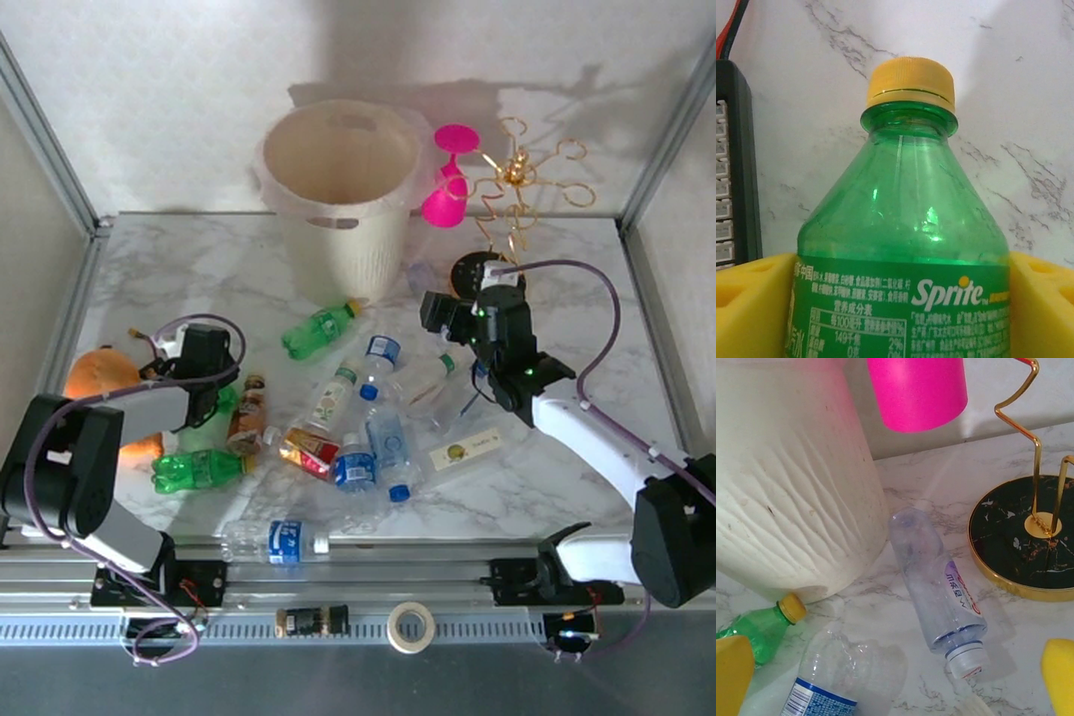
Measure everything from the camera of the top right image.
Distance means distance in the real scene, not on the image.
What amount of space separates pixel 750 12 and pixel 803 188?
0.084m

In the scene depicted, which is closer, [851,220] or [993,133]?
[851,220]

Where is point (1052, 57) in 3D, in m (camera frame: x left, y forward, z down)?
(-0.086, 0.157, -0.066)

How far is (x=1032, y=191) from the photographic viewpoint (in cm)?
13.8

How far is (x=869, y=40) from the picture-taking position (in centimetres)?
13.8

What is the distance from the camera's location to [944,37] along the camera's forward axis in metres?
0.146

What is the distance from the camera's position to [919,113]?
9.3 centimetres

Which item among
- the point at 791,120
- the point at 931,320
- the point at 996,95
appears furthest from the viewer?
the point at 996,95

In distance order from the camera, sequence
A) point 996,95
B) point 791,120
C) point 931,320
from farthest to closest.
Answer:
point 996,95 → point 791,120 → point 931,320

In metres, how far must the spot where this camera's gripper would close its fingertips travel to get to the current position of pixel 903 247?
0.027

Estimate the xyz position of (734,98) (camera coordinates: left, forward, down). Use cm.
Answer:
(5.7, 10.3, -2.8)

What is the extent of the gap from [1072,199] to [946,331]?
0.108 m

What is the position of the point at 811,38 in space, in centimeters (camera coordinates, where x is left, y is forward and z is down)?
(3.8, 13.2, -6.4)

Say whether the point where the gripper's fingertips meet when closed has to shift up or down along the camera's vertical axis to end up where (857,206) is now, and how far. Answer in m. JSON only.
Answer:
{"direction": "up", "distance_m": 0.022}

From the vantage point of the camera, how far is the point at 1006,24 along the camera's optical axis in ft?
0.512

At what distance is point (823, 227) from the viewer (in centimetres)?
8.0

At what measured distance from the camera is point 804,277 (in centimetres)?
7.8

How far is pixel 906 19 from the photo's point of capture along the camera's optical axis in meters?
0.144

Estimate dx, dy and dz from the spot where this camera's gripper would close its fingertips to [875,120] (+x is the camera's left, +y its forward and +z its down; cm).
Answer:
(0.8, 0.2, -4.9)

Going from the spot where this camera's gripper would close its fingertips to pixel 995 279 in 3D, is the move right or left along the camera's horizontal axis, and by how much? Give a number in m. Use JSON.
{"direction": "right", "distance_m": 0.026}

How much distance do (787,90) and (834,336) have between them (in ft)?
0.326

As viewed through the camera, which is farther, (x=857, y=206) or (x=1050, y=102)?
(x=1050, y=102)

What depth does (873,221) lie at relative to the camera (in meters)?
0.076

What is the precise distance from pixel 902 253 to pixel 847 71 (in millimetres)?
94

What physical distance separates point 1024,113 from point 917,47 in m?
0.063
